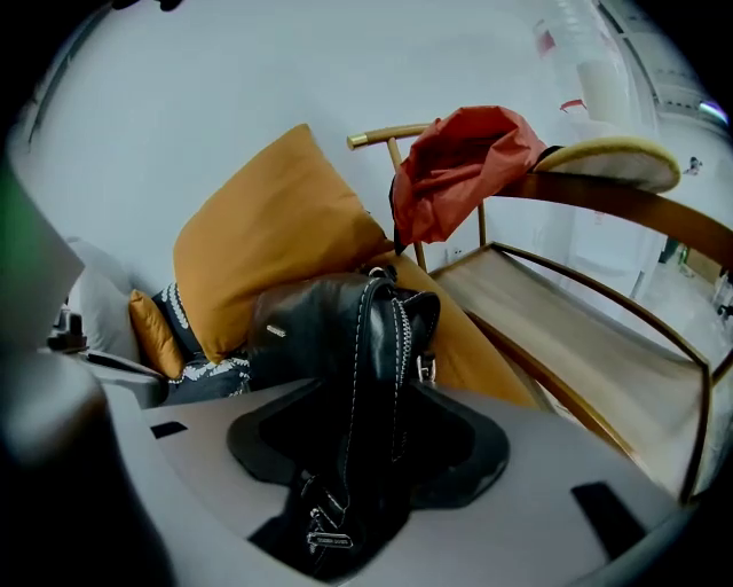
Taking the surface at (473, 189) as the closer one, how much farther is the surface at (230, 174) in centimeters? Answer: 20.4 cm
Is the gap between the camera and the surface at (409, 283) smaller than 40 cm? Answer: yes
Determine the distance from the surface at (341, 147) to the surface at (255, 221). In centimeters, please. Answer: 28.1 cm
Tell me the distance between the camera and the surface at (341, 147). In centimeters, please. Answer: 34.6 cm
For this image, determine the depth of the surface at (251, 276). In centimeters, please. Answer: 26.2 cm
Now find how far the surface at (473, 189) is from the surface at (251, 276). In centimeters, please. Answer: 32.7 cm
